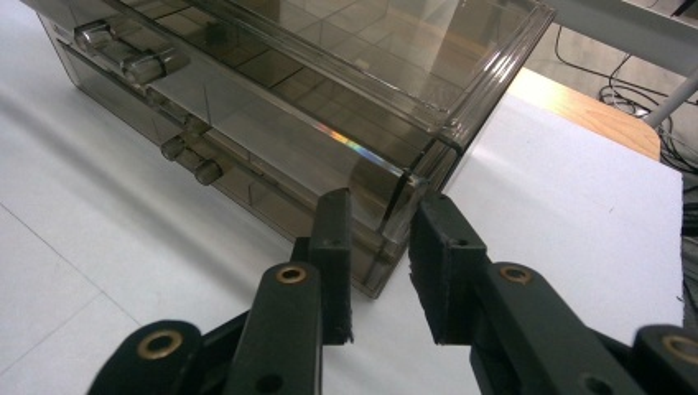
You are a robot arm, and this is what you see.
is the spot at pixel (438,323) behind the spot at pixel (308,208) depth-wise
nope
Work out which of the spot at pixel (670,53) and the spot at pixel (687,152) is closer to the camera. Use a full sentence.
Between the spot at pixel (687,152) and the spot at pixel (670,53), the nearer to the camera turns out to be the spot at pixel (670,53).
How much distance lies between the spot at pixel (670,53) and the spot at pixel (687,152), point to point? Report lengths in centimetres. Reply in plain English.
Straight-line distance, the spot at pixel (670,53) to the spot at pixel (687,152): 50.0 cm.
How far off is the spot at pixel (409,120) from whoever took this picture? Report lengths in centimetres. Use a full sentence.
From the lens, the spot at pixel (409,120) is about 8.0 cm away.
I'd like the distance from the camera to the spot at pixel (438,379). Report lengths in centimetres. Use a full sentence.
The range from the camera to the spot at pixel (438,379) is 15.8 cm.
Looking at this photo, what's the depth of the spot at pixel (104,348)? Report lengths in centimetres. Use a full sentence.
The range from the camera to the spot at pixel (104,348) is 14.5 cm.
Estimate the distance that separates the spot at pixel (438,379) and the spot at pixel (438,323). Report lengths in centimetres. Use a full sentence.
The segment joining the spot at pixel (438,379) and the spot at pixel (438,323) has a length of 9.8 cm.
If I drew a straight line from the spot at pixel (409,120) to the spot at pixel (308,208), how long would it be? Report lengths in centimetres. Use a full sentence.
The Euclidean distance from the spot at pixel (409,120) to the spot at pixel (308,208) measures 8.5 cm.
